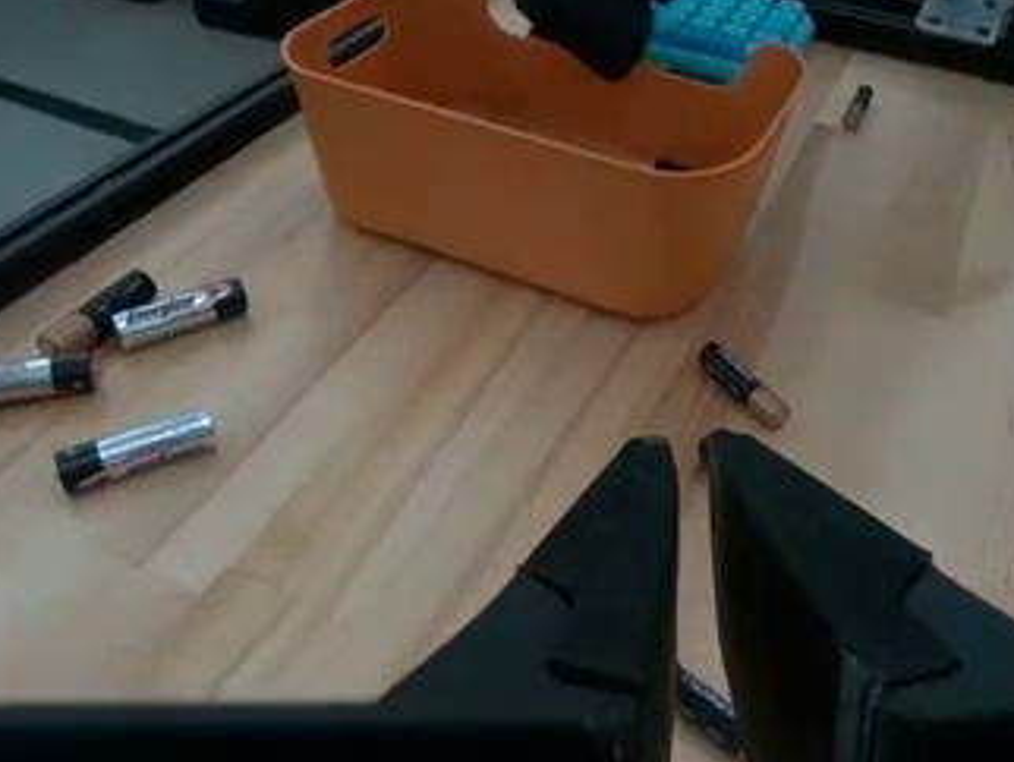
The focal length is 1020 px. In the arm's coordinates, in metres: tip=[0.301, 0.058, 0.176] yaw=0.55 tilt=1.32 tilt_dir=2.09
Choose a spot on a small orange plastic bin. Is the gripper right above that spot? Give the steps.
Small orange plastic bin: pixel (492, 152)
Where the gripper would land: below the image
Error right in the image ~ -0.036 m
Error up in the image ~ 0.267 m
Image right, in the arm's axes = (cos(yaw), sin(yaw)) = (cos(0.55), sin(0.55)) = (0.853, 0.523)
Image up, in the arm's axes = (-sin(yaw), cos(yaw)) = (-0.523, 0.853)
Move = error right * image right + error up * image up = -0.036 * (0.853, 0.523) + 0.267 * (-0.523, 0.853) = (-0.170, 0.209) m
New position = tip + move = (0.301, 0.058) + (-0.170, 0.209) = (0.131, 0.267) m
Distance to move = sqrt((-0.170)**2 + 0.209**2) = 0.269 m
Lined up (within 0.02 m)? 0.269 >= 0.02, so no
